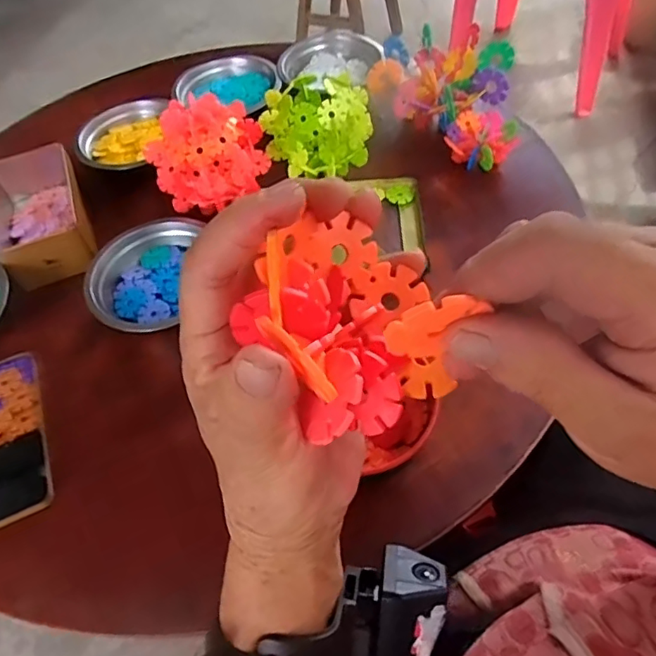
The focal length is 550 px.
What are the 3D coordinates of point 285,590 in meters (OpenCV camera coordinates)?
(-0.016, 0.101, 0.214)

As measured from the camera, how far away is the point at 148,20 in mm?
1913

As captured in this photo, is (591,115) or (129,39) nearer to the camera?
(591,115)

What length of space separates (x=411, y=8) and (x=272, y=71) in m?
1.282

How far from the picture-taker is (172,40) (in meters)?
1.862

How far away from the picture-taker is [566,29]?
1.475 metres

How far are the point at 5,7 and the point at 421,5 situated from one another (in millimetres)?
1490

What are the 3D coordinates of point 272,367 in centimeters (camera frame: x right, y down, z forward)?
(-1.4, 1.0, 14.2)

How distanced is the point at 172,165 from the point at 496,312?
1.611 ft

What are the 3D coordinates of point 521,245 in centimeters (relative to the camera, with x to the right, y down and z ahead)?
(5.0, -2.1, 14.3)

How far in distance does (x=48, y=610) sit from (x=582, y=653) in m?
0.378

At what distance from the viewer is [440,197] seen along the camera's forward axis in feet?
2.030

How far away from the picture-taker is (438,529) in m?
0.424

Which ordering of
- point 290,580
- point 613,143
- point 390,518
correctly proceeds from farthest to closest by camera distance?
point 613,143 → point 390,518 → point 290,580

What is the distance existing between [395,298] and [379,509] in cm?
26.7

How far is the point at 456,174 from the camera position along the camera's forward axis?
0.642 meters

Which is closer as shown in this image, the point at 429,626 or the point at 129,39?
the point at 429,626

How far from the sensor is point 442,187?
629mm

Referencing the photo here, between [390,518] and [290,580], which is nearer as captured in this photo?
[290,580]

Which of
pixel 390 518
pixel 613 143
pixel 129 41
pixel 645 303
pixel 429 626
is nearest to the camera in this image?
pixel 645 303

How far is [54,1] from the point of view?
202.0cm

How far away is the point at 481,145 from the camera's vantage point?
637mm

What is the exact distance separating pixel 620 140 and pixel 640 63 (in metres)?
0.570
